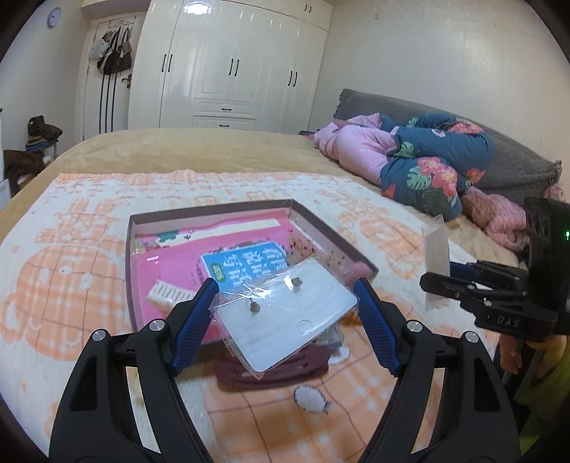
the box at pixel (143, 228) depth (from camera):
28.7 centimeters
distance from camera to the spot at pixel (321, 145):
125.5 centimeters
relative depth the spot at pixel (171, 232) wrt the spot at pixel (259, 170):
-38.7 centimeters
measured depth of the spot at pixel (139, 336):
6.0 centimeters
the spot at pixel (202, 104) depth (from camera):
213.9 centimeters
